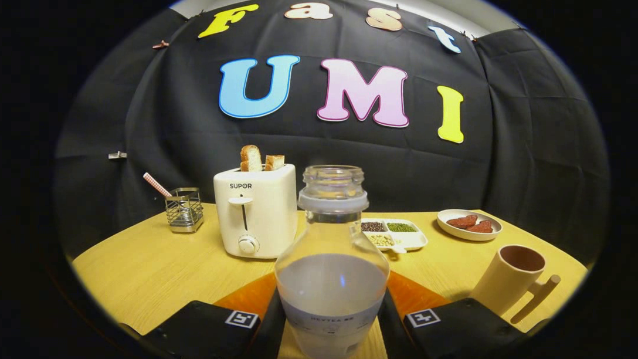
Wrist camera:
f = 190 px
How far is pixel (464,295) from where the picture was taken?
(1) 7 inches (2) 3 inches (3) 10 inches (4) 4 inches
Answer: 1
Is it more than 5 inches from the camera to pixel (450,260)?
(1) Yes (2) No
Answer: 1
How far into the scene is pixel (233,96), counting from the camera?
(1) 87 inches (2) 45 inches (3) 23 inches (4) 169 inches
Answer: 3
